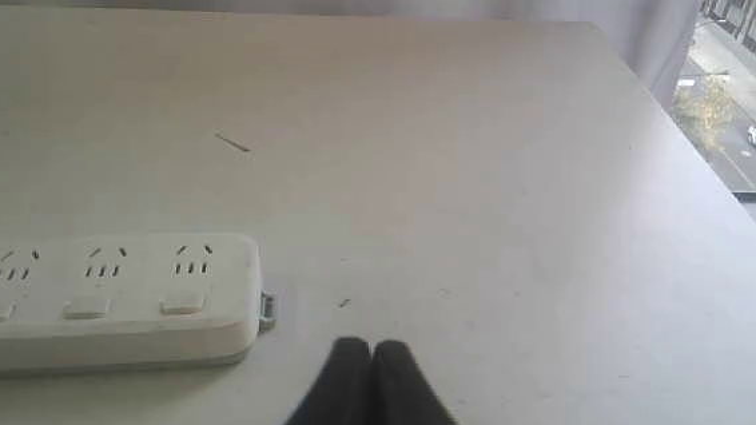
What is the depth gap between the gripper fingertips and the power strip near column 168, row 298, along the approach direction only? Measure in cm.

15.7 cm.

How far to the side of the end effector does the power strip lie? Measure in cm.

Left 8.6 cm.

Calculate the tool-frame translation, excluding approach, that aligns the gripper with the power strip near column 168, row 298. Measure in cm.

Left 8.6 cm; down 6.8 cm.

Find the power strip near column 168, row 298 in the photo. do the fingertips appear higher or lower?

Lower.

